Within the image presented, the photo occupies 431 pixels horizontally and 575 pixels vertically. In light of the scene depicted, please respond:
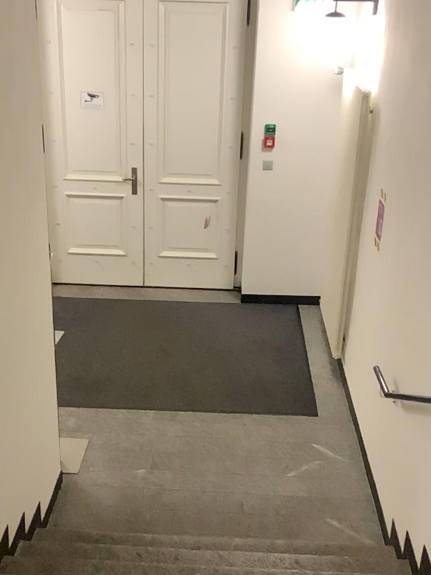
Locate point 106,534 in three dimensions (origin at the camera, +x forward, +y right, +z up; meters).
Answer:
(4.35, -0.56, -1.28)

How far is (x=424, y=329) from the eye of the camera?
3970 mm

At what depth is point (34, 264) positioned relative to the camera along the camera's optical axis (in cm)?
434

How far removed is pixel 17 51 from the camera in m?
3.88

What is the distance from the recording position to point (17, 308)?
405cm

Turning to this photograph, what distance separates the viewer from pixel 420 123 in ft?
14.1

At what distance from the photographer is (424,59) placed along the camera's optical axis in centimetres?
426

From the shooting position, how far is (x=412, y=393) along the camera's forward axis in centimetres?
400

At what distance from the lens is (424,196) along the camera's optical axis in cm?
418

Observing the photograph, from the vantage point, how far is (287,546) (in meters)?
4.25
